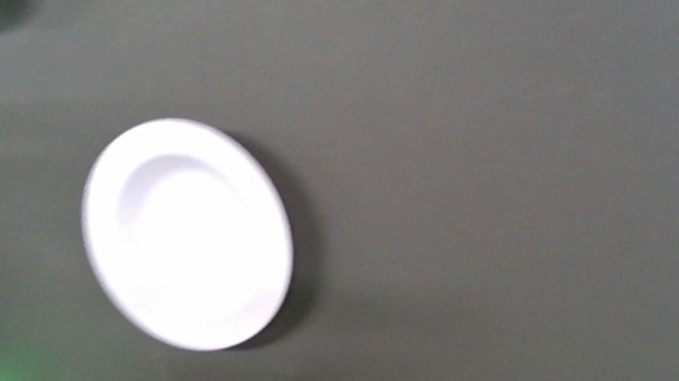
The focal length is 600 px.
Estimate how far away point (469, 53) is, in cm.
46.1
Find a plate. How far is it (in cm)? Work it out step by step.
Location: (186, 228)
Edges: (133, 127), (240, 342)
Span in pixels = sqrt((240 - 133)^2 + (342 - 127)^2) = 240 px
True span ≈ 21.7 cm
Distance from the camera = focal length * true span / span in pixels = 600 * 21.7 / 240 = 54.2 cm
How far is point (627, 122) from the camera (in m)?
0.441
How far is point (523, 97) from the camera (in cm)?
45.8
